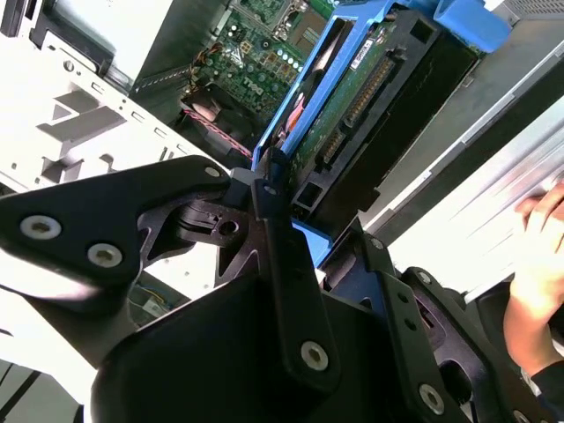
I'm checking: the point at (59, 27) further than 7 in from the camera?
yes
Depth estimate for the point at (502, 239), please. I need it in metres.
about 0.481 m
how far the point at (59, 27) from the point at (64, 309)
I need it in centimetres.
about 28.7 cm
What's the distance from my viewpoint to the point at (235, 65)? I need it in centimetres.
about 40.4 cm
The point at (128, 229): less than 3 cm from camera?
no
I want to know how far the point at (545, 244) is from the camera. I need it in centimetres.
about 41.2 cm
